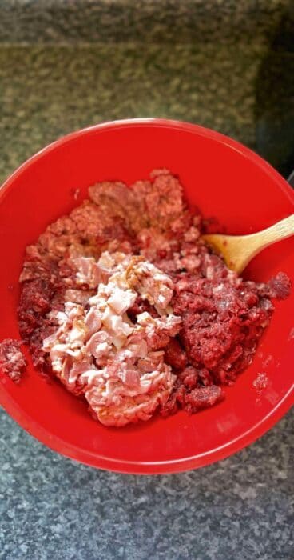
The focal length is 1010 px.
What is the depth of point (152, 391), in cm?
85.7
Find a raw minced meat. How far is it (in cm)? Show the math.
Pixel: (152, 297)
Edges: (40, 237), (239, 371)
Apparent size = √((239 − 40)² + (371 − 237)²) = 240 px
True size ≈ 21.0 cm
Depth = focal length × true size ÷ apparent size = 1010 × 21.0 ÷ 240 = 88.4 cm
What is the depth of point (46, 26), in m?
1.03
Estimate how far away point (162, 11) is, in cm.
100.6
